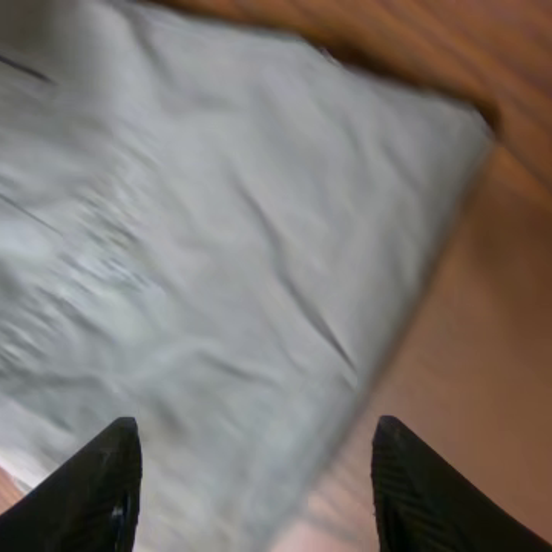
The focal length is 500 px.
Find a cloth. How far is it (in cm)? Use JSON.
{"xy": [147, 255], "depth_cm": 27.5}
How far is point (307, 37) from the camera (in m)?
0.250
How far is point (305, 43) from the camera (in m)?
0.249
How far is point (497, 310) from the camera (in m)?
0.229
